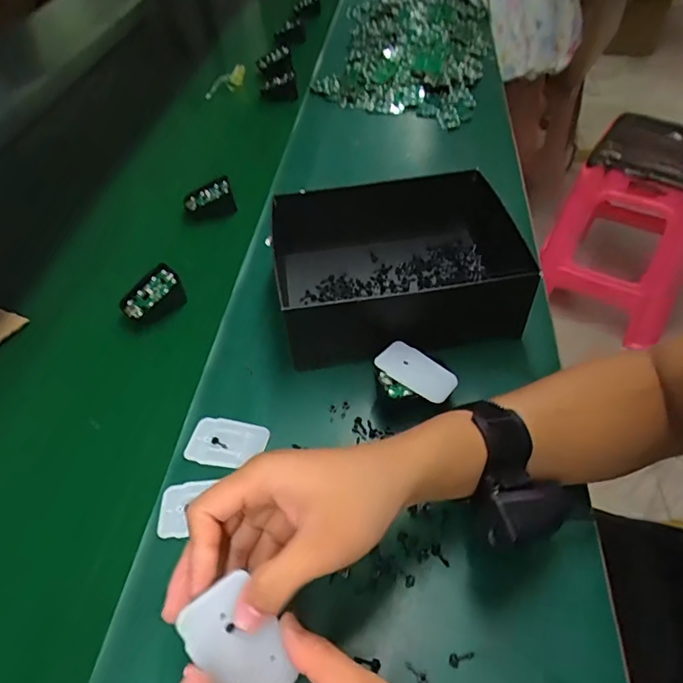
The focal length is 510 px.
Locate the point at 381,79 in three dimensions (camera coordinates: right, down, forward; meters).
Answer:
(0.073, -0.483, 0.932)

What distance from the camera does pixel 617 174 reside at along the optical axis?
1250 mm

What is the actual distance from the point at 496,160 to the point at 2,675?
1034 mm

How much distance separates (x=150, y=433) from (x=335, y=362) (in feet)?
1.162

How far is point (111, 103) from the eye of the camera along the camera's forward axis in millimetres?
1379

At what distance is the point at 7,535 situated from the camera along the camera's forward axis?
62.9 cm

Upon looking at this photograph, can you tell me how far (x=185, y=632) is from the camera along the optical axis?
0.261m

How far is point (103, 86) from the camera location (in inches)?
52.59

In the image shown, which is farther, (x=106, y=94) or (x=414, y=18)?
(x=106, y=94)

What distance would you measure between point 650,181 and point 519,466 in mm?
1162

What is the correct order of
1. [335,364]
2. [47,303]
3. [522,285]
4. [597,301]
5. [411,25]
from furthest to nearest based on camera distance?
[597,301], [411,25], [47,303], [335,364], [522,285]

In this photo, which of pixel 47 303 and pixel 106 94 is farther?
pixel 106 94

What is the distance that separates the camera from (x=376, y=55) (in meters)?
1.005

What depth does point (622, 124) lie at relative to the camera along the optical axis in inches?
55.03

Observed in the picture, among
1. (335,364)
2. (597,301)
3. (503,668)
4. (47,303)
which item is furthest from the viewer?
(597,301)

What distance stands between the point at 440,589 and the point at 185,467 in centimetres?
22.6

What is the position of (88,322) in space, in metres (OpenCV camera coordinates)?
(-0.320, -0.025, 0.638)

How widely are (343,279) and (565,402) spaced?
276 millimetres

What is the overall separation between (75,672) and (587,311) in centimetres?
152.0

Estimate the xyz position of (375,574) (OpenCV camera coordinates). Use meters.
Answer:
(0.024, 0.168, 0.363)

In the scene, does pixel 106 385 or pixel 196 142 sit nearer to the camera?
pixel 106 385

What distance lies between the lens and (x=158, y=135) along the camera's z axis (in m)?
1.487

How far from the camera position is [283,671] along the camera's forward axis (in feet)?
0.897
